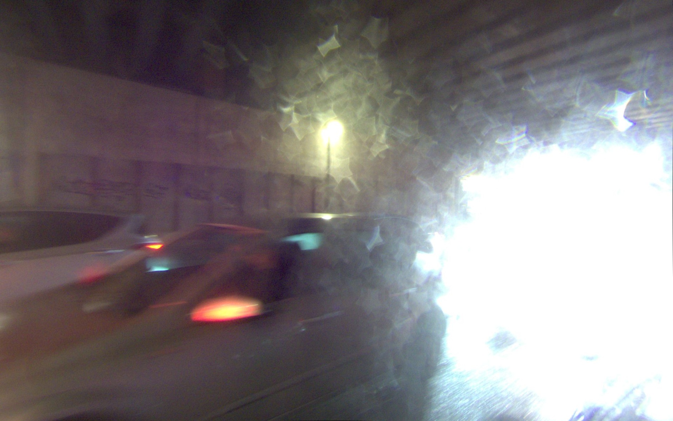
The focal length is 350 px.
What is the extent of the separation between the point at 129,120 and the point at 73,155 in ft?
5.40

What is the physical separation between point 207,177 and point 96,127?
3195 mm

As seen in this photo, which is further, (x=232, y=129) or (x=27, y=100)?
(x=232, y=129)

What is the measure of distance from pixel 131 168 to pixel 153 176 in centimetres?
59

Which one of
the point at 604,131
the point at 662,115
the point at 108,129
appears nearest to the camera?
the point at 108,129

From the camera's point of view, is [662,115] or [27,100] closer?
[27,100]

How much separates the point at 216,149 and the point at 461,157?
15471mm

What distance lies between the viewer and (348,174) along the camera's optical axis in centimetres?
1530

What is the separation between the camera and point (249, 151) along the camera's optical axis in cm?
1221

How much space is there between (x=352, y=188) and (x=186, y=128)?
7349mm

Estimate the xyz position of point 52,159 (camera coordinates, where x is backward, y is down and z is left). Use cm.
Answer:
(-869, -112, 699)

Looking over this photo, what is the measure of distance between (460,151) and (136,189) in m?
19.5

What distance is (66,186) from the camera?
29.1 ft

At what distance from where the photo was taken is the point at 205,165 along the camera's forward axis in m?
11.2

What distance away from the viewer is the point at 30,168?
27.8ft

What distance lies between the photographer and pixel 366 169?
1609 centimetres

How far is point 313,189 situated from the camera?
13998 millimetres

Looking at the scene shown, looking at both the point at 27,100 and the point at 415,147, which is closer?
the point at 27,100

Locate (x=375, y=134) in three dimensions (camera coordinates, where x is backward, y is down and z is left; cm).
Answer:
(-1637, -326, -203)

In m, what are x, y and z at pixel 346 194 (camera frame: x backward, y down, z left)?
(-15.24, -0.49, -0.64)

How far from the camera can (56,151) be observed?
28.7 feet

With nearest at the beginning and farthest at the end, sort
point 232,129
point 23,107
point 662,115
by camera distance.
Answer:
1. point 23,107
2. point 232,129
3. point 662,115

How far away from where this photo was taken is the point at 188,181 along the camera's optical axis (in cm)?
1086
